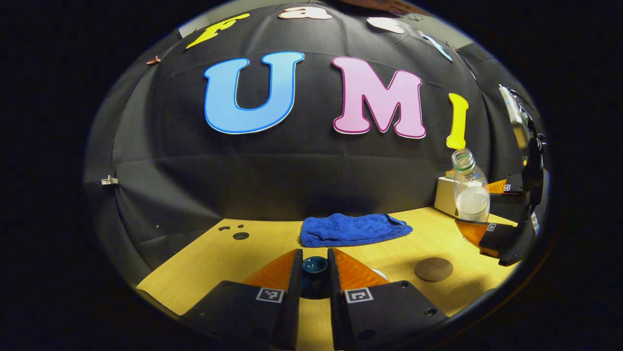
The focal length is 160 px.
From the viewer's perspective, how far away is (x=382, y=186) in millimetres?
490

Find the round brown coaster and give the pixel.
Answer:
[432,269]

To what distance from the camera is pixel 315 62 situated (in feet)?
1.121

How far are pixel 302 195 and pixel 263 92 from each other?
37.9 cm

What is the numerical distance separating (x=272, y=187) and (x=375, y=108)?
430 millimetres

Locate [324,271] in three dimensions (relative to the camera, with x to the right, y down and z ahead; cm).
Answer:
(1.1, 8.8, 10.6)

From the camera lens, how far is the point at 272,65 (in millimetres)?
329

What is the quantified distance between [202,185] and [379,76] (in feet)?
2.426

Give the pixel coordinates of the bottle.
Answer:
(470, 194)

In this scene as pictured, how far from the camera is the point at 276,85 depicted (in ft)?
1.161

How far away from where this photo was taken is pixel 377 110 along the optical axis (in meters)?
0.400

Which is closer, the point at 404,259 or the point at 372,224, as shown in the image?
the point at 404,259

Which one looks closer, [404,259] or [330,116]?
[404,259]

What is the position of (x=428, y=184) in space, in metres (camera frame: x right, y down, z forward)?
(0.469, 0.031, 0.493)

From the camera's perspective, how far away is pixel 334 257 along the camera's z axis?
0.120 m

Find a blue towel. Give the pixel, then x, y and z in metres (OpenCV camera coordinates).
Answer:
(353,228), at (0.132, 0.184, 0.449)

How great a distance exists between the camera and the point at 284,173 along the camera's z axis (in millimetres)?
459

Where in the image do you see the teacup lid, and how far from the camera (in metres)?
(315, 266), 0.113 metres

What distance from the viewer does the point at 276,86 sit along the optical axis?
35.4 cm

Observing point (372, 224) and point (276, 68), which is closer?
point (276, 68)

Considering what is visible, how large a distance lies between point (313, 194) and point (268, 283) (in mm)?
421
